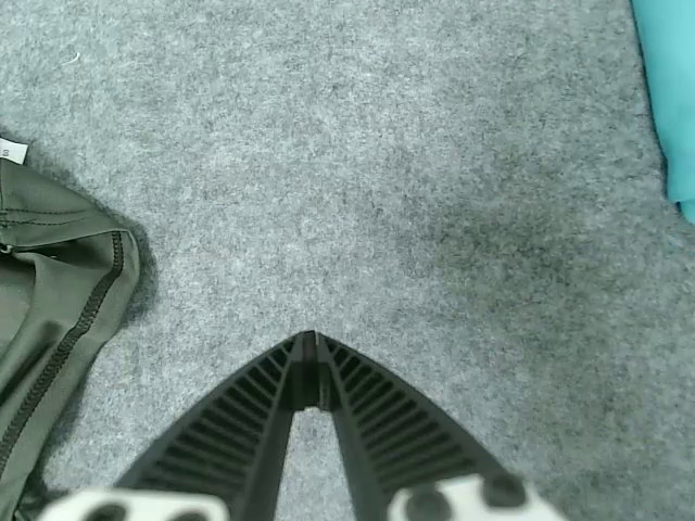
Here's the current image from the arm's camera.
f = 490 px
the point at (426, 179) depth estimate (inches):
9.7
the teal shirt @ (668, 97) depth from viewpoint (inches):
8.9
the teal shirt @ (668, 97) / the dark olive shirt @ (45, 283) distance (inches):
11.8
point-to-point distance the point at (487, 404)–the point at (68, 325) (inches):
7.8
